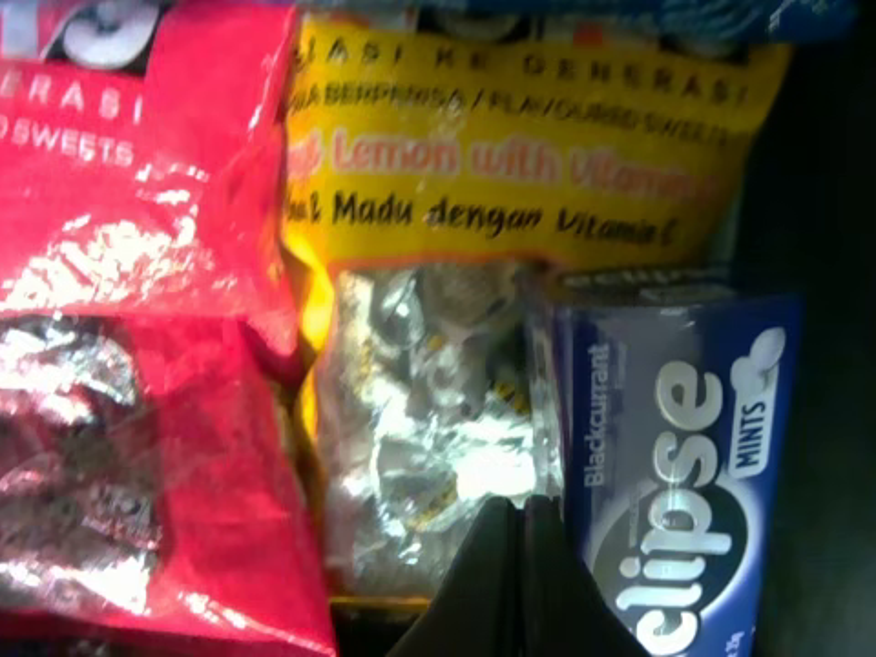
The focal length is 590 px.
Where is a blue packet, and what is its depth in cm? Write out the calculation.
Location: (667, 353)
Opposite edges: (564, 462), (778, 462)
Span in pixels = 778 - 564 = 214 px
Actual span ≈ 3.0 cm
Depth = focal length · actual span / span in pixels = 590 · 3.0 / 214 = 8.3 cm
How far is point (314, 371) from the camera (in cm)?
11.8
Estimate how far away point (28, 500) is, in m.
0.104
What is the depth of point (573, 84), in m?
0.087
